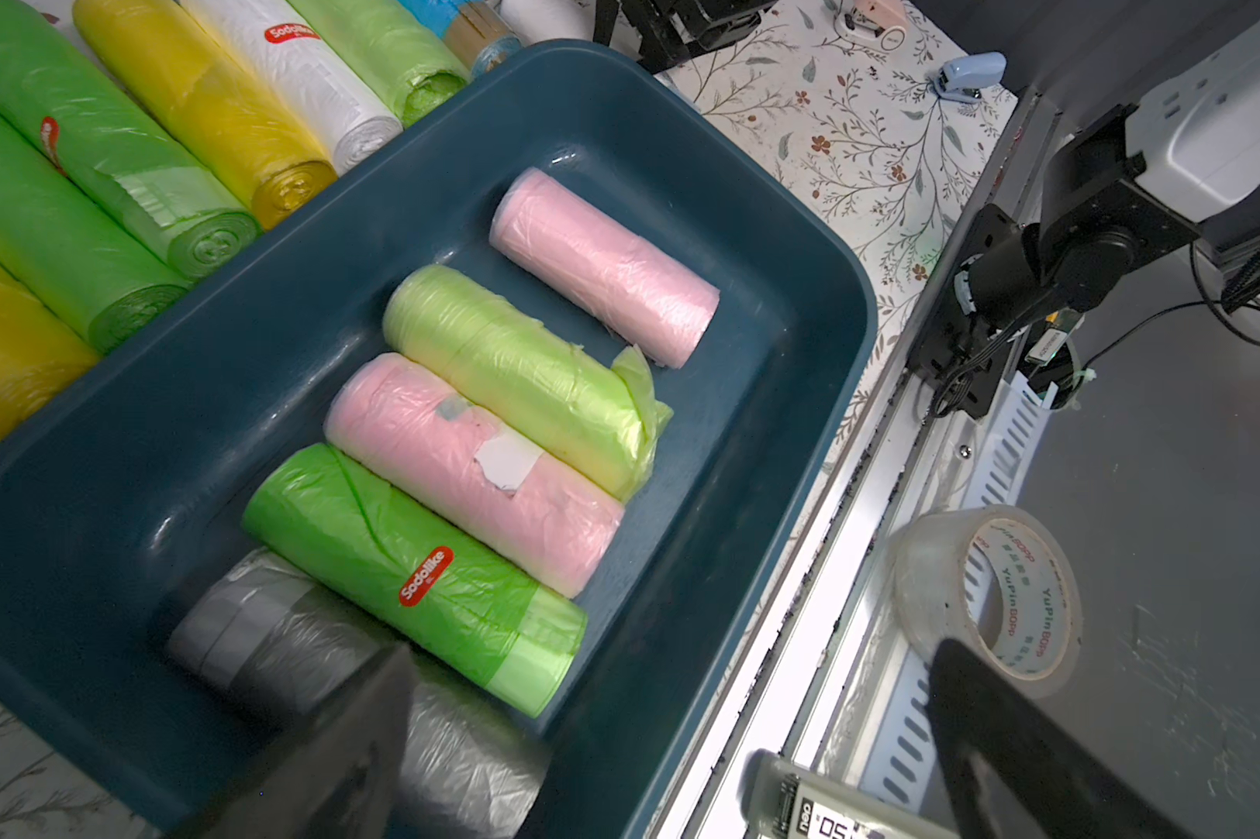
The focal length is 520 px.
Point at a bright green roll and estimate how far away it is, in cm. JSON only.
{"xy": [381, 39], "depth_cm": 28.8}
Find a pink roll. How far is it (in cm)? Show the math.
Pixel: (577, 249)
Edge pixels: (503, 197), (702, 335)
Size in the image = √((702 − 503)² + (335 − 197)²) = 242 px
Actual size ≈ 13.1 cm
Distance from the camera = focal length × actual size / size in the image = 520 × 13.1 / 242 = 28.1 cm
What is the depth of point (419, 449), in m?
0.222
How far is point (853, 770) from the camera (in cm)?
28.7
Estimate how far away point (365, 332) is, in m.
0.276
